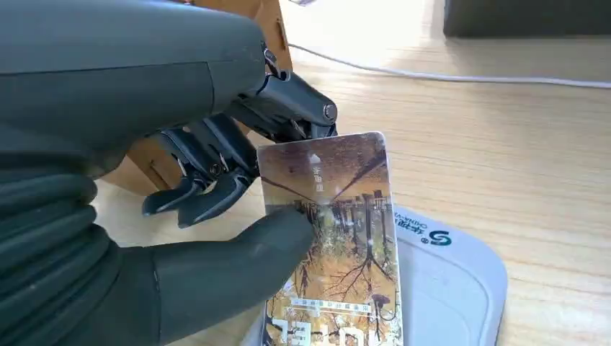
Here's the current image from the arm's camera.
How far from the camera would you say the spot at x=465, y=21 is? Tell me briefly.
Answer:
From the lens, the spot at x=465, y=21 is about 39.6 centimeters away.
